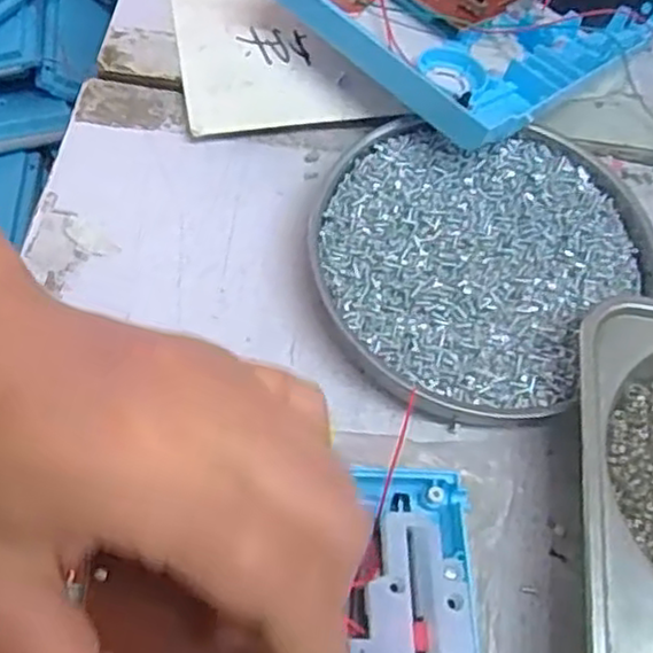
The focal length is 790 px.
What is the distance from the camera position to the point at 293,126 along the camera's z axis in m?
0.359

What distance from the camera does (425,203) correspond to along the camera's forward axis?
0.332 metres

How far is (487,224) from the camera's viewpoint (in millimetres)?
335

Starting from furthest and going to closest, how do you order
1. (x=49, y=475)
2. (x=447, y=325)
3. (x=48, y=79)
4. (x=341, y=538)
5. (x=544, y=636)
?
1. (x=48, y=79)
2. (x=447, y=325)
3. (x=544, y=636)
4. (x=341, y=538)
5. (x=49, y=475)

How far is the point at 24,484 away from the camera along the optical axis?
0.167 meters

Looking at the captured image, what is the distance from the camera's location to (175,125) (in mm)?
357

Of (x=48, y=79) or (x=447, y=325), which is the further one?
(x=48, y=79)

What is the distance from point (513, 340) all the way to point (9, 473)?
0.661 feet

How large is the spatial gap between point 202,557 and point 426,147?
22.6 centimetres

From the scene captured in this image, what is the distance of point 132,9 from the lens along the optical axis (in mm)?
376

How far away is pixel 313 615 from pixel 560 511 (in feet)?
0.507

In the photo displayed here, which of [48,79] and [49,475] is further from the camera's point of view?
[48,79]

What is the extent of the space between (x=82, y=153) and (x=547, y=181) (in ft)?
0.673

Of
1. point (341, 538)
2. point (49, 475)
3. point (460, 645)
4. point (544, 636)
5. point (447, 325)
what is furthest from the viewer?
point (447, 325)

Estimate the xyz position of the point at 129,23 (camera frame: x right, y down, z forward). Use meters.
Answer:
(-0.097, -0.149, 0.372)

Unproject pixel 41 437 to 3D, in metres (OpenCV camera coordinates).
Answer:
(-0.061, 0.024, 0.167)

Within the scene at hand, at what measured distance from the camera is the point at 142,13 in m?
0.376

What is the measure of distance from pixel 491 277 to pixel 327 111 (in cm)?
10.6

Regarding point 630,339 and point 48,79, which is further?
point 48,79

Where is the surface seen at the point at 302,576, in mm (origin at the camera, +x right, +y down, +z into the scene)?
(-6, 53, 174)

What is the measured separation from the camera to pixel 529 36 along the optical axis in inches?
14.13

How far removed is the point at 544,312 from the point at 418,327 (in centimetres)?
4.9

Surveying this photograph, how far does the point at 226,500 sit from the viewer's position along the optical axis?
169mm
